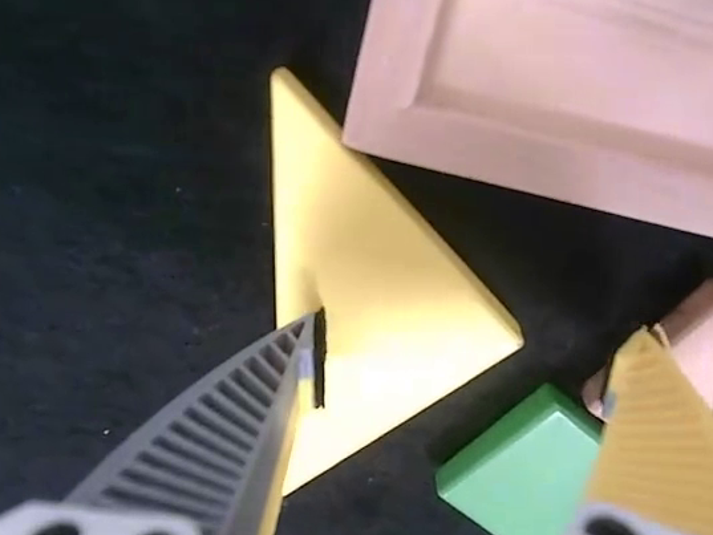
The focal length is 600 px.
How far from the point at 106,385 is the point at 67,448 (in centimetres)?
2.3

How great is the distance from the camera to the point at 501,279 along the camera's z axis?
125 millimetres

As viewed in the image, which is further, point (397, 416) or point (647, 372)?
point (397, 416)

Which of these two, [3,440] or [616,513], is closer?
[616,513]

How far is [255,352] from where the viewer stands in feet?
0.36

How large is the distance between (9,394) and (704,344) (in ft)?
0.50

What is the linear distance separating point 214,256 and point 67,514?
2.36 inches

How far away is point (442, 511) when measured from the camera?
0.509 feet

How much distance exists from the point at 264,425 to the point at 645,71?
0.284ft

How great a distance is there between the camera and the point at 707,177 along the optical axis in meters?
0.11

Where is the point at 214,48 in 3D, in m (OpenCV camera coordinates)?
(-0.025, -0.039, 0.105)

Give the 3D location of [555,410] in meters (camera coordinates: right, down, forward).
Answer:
(0.042, 0.030, 0.131)

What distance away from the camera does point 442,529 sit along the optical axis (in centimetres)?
15.8

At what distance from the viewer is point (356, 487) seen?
15.2 cm

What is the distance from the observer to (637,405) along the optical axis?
0.10 metres

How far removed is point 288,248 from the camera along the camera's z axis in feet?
0.40

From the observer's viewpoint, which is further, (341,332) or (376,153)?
(341,332)
